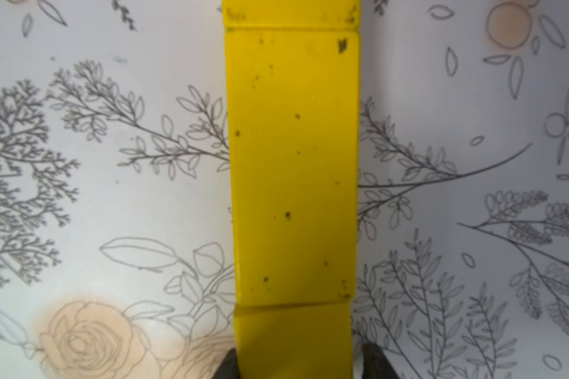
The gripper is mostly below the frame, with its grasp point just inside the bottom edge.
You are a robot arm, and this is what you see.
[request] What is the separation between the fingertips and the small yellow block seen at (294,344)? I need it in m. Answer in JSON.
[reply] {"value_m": 0.017}
